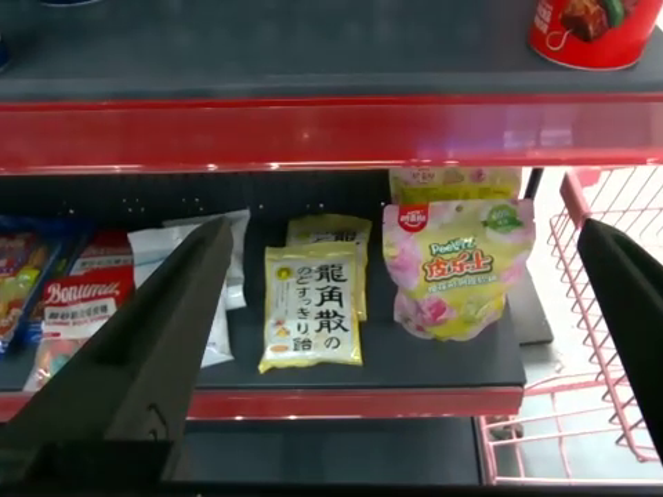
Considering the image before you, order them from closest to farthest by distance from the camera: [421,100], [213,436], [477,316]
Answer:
[421,100], [477,316], [213,436]

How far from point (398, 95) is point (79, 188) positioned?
2.145 feet

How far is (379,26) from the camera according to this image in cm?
29.3

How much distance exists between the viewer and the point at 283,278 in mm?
672

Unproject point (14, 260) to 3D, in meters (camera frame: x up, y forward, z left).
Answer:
(-0.018, 0.710, 0.471)

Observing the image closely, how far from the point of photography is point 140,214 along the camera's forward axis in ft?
2.540

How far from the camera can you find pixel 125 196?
0.744m

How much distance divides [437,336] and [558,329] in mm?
743

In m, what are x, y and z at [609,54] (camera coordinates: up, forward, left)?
(0.111, 0.242, -0.159)

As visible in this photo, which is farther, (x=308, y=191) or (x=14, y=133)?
(x=308, y=191)

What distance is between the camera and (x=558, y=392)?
1020 millimetres

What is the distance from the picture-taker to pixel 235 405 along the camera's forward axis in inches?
24.06

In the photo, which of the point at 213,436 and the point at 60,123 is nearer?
the point at 60,123

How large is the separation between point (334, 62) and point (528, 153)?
126 millimetres

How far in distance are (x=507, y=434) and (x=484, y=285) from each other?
59.4 centimetres

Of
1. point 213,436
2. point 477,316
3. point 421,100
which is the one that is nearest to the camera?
point 421,100

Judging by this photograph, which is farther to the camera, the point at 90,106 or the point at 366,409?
the point at 366,409

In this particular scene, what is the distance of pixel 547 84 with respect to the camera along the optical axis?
0.244 m

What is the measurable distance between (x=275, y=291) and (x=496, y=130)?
46.1 centimetres

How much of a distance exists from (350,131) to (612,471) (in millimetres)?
1048

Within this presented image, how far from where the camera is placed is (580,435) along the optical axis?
37.55 inches

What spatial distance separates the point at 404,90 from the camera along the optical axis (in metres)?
0.248

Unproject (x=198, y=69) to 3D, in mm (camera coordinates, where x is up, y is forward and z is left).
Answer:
(104, 269, 77)
